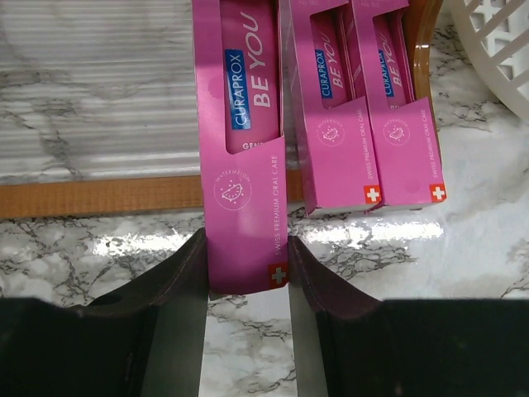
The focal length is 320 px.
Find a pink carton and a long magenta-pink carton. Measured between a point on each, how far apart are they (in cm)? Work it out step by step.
Pink carton: pixel (333, 128), depth ≈ 17.9 cm
Long magenta-pink carton: pixel (243, 179), depth ≈ 12.9 cm
Offset across the image ≈ 5.6 cm
Depth offset = 17.9 − 12.9 = 5.0 cm
Straight-line distance = √(offset across the image² + depth offset²) = √(5.6² + 5.0²) = 7.5 cm
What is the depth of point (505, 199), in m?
0.242
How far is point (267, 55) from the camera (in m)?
0.135
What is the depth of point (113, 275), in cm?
21.2
